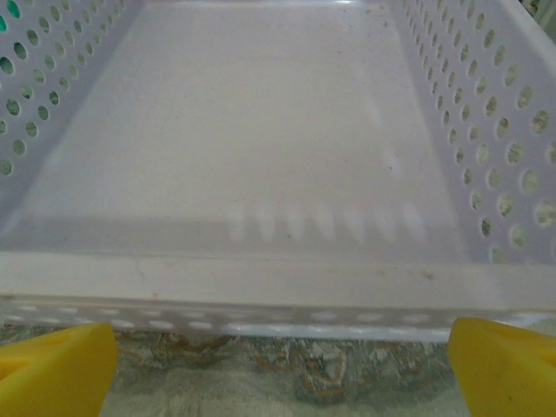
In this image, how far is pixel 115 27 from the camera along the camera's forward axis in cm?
27.7

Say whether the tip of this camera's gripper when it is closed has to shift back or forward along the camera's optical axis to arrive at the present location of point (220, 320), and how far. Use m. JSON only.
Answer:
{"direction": "forward", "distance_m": 0.025}

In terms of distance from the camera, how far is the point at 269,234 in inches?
6.79

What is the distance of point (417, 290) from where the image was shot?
7.6cm

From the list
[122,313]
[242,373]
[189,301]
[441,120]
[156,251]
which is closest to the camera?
[189,301]

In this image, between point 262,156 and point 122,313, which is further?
point 262,156

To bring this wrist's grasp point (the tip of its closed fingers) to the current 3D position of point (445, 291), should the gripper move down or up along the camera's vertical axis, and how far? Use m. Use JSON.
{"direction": "up", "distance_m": 0.017}

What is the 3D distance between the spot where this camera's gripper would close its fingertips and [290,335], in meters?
0.050

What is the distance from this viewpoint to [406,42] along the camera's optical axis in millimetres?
263

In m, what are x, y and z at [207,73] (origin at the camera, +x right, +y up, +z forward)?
(-0.055, 0.103, 0.257)

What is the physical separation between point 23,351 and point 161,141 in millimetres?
159

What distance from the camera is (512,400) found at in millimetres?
71

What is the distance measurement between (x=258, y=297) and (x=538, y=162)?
119mm

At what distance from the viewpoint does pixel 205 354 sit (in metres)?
0.142

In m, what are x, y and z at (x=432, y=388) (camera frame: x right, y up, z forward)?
(0.060, -0.071, 0.132)

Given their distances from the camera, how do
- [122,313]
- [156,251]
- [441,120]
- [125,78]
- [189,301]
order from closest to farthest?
[189,301] < [122,313] < [156,251] < [441,120] < [125,78]

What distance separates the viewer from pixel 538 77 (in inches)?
5.05

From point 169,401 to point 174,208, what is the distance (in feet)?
0.305

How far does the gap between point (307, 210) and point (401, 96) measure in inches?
4.72

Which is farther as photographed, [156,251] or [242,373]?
[156,251]

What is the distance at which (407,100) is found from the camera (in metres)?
0.234

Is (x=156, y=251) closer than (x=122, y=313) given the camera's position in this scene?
No

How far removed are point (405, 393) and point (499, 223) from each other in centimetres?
8.2

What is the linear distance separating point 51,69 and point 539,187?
26.2cm

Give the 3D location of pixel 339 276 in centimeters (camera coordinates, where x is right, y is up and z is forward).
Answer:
(1.3, -1.5, 7.5)

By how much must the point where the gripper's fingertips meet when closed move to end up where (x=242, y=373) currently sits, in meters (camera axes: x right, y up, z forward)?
(-0.016, -0.032, 0.044)

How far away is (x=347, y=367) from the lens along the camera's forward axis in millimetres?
138
